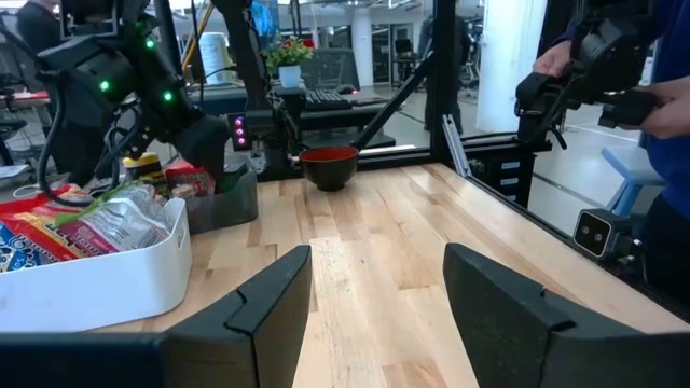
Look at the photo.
Next: depth of point (442, 174) minus depth of the person near (673, 113). A rough figure will do.
Answer:
~41 cm
How far does the person near (673, 113) sit from point (579, 164)? A rough figure will do.
Answer:
~306 cm
Work out whether point (525, 241) or point (464, 282) is the more distant one.
Answer:
Point (525, 241)
From this vantage point, how far off is point (579, 164)? A rough figure will do.
Answer:
~290 cm
Which is the far one, point (398, 260) or point (259, 222)?
Answer:
Point (259, 222)
What is the Euclidean distance between point (398, 260) and point (464, 282)? A rough figure will do.
Answer:
~35 cm
